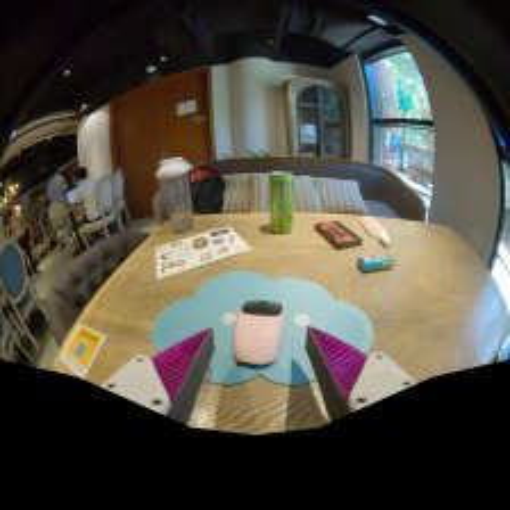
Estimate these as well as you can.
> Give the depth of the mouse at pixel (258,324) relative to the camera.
8.9 in
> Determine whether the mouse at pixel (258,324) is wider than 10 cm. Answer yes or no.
no
